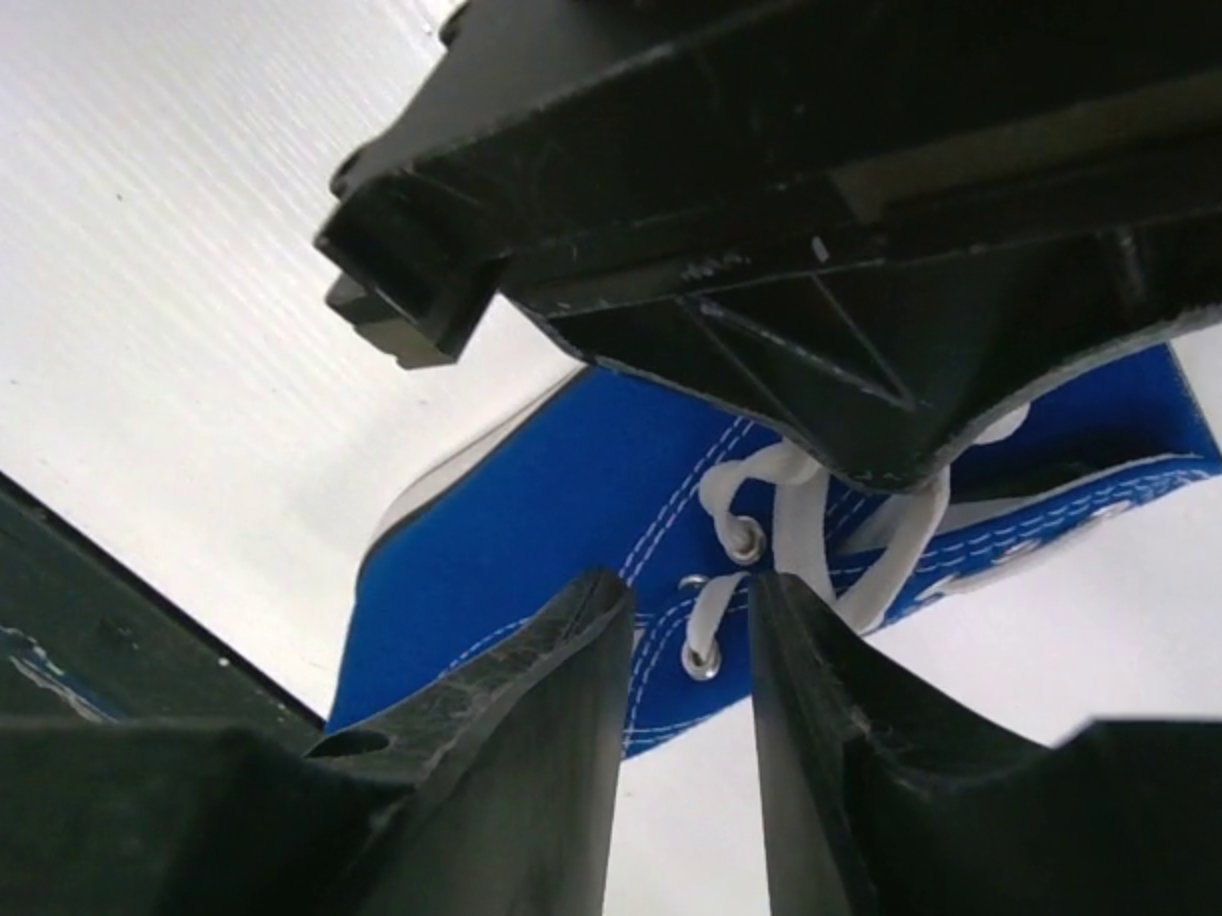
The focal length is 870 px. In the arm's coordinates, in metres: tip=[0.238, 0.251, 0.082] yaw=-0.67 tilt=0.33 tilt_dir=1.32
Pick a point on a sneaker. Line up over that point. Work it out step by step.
Sneaker: pixel (635, 481)
Where the gripper would land: (705, 505)
Gap right in the picture ≈ -0.016 m
Gap up in the picture ≈ 0.000 m
Picture right, in the arm's axes = (cos(yaw), sin(yaw)) = (cos(-0.67), sin(-0.67)) = (0.784, -0.621)
Picture up, in the arm's axes = (-sin(yaw), cos(yaw)) = (0.621, 0.784)
Move = gap right × picture right + gap up × picture up = -0.016 × (0.784, -0.621) + 0.000 × (0.621, 0.784) = (-0.013, 0.010) m
Target = tip + move = (0.238, 0.251) + (-0.013, 0.010) = (0.225, 0.261) m
Length of the move = √((-0.013)² + 0.010²) = 0.016 m
Lined up before the move (within 0.02 m)? 0.016 < 0.02, so yes
